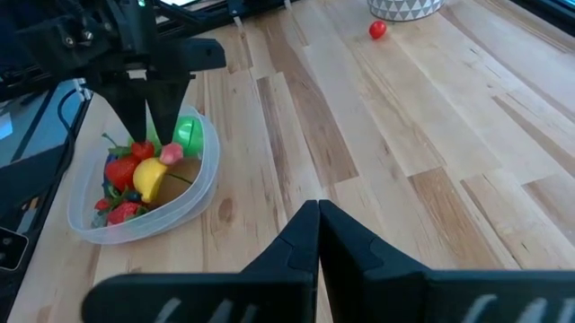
Operator: Tell me how far into the scene pixel (30,113) sits, measured from the camera. Give it in cm. Digits only.
Robot: 57.3
Operator: Tell me how far into the scene pixel (282,33) sits, measured from the camera. Give it in cm. Digits only.
Robot: 54.6
Operator: Tell me how far into the scene pixel (374,108) sits, measured from the camera. Give it in cm. Digits only.
Robot: 37.7
Operator: Tell me how far into the scene pixel (484,202) sits, measured from the camera. Give it in cm. Digits only.
Robot: 27.3
